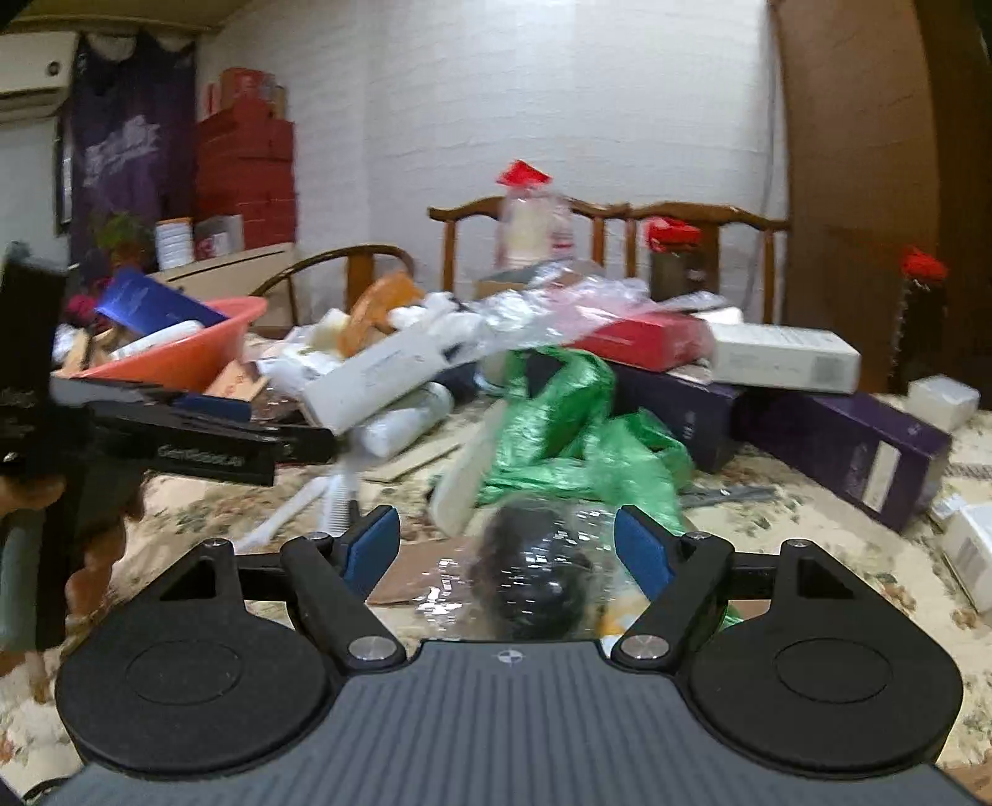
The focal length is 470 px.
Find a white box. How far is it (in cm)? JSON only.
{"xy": [776, 356], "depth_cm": 27.7}
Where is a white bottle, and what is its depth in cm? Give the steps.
Location: (384, 434)
Edges: (394, 402), (417, 438)
Size in the image = √((417 - 394)² + (438 - 402)²) = 43 px
Actual size ≈ 3.3 cm
Distance from the camera = focal length × actual size / size in the image = 470 × 3.3 / 43 = 36.1 cm
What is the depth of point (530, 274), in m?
0.444
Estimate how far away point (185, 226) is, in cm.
114.9
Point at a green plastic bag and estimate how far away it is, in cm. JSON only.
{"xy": [559, 446], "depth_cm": 31.5}
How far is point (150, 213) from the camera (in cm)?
132.9
